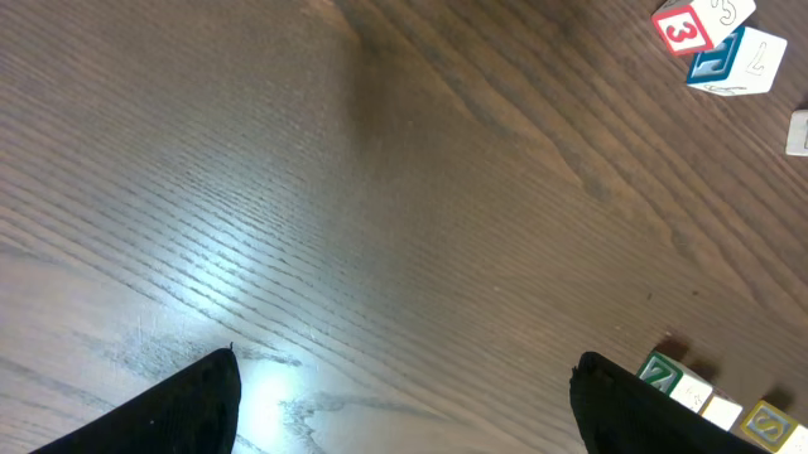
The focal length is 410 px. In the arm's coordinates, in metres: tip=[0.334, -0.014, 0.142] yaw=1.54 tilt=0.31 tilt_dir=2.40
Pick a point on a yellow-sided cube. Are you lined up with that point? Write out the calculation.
Yellow-sided cube: pixel (770, 426)
Going straight down, the gripper lands at: (352, 227)
Offset right in the picture ≈ 0.326 m
Offset up in the picture ≈ -0.171 m
Picture right, in the arm's axes = (cos(yaw), sin(yaw)) = (cos(1.54), sin(1.54)) = (0.031, 1.000)
Picture up, in the arm's axes = (-sin(yaw), cos(yaw)) = (-1.000, 0.031)
Move = offset right * picture right + offset up * picture up = 0.326 * (0.031, 1.000) + (-0.171) * (-1.000, 0.031) = (0.181, 0.321) m
Goal = tip + move = (0.334, -0.014) + (0.181, 0.321) = (0.515, 0.307) m
Length of the move = sqrt(0.181^2 + 0.321^2) = 0.369 m
Lined up (within 0.02 m)? 0.369 >= 0.02, so no
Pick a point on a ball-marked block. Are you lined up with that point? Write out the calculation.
Ball-marked block: pixel (734, 69)
Going straight down, the gripper lands at: (352, 227)
Offset right in the picture ≈ 0.216 m
Offset up in the picture ≈ 0.092 m
Picture right, in the arm's axes = (cos(yaw), sin(yaw)) = (cos(1.54), sin(1.54)) = (0.031, 1.000)
Picture up, in the arm's axes = (-sin(yaw), cos(yaw)) = (-1.000, 0.031)
Move = offset right * picture right + offset up * picture up = 0.216 * (0.031, 1.000) + 0.092 * (-1.000, 0.031) = (-0.085, 0.219) m
Goal = tip + move = (0.334, -0.014) + (-0.085, 0.219) = (0.249, 0.205) m
Length of the move = sqrt((-0.085)^2 + 0.219^2) = 0.235 m
Lined up (within 0.02 m)? 0.235 >= 0.02, so no
